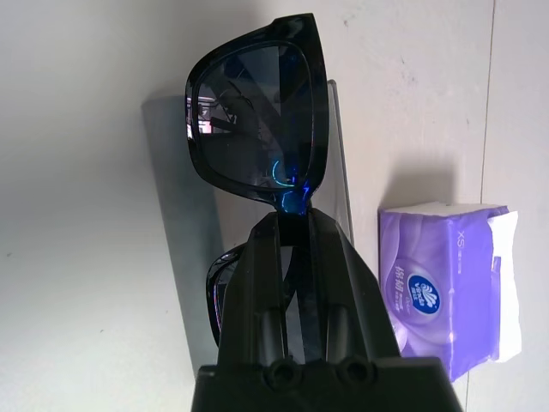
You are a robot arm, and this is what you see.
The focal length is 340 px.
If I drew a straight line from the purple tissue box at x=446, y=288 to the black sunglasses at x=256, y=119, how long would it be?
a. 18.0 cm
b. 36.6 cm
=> a
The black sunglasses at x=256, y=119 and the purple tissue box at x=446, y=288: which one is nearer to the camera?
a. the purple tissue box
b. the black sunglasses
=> b
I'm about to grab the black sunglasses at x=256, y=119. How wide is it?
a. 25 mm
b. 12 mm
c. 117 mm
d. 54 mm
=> d
